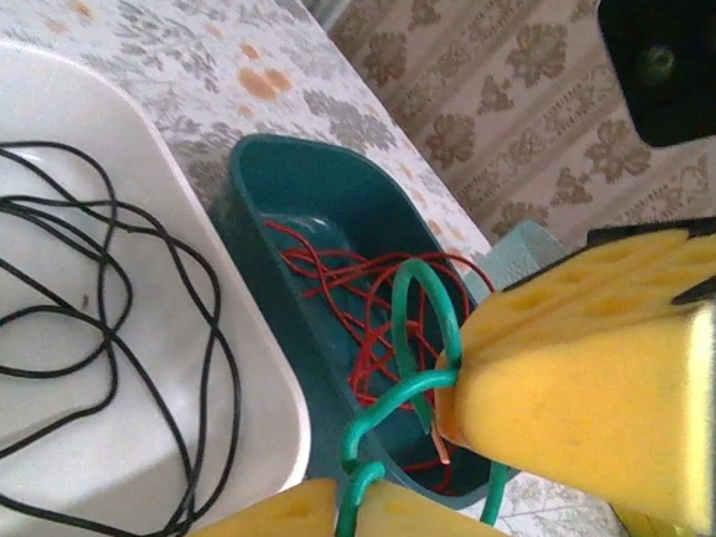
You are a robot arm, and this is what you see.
Find out if the spot at column 696, row 156 is farther than 24 centimetres from the camera
yes
is the spot at column 298, row 239 behind the spot at column 404, row 154 depth-wise
no
Straight-line distance, the spot at column 298, row 239 to the spot at column 231, row 239? Round it. Spell it out.
seven centimetres
